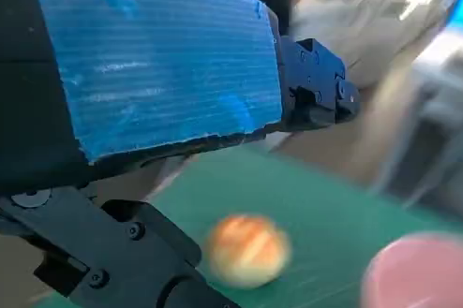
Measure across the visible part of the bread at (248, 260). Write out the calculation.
Actual span ≈ 6.9 cm
Opposite edges: (248, 215), (248, 287)
Apparent span = 287 - 215 = 72 px
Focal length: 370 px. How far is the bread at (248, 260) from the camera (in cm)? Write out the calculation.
Distance = focal length * actual span / apparent span = 370 * 6.9 / 72 = 35.5 cm
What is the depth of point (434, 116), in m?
1.229
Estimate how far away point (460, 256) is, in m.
0.345
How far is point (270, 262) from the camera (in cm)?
34.5
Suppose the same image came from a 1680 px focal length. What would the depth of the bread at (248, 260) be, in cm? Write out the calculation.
Distance = focal length * actual span / apparent span = 1680 * 6.9 / 72 = 161.0 cm
